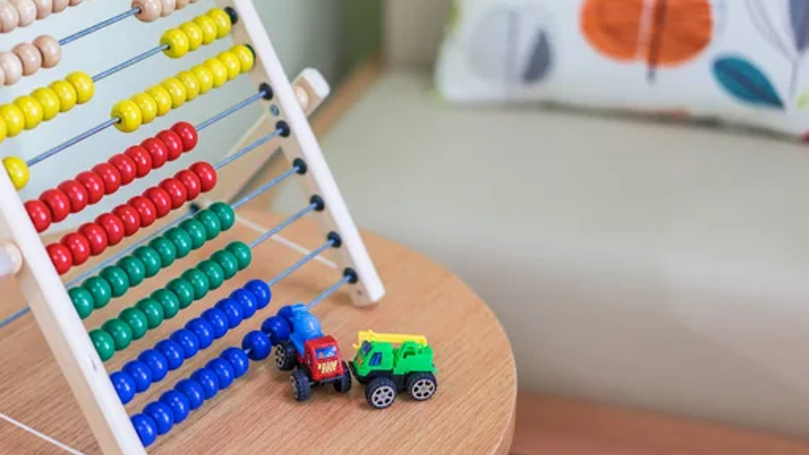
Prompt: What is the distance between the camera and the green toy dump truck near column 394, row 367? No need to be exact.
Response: 99 cm

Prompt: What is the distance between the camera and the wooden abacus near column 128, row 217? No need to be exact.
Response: 96 cm

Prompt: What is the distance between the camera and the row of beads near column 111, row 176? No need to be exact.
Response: 95 cm

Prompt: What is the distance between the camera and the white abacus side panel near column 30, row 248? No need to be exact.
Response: 89 cm

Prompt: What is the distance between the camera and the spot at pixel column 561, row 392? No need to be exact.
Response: 128 cm

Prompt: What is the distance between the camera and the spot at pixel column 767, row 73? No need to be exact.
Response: 136 cm

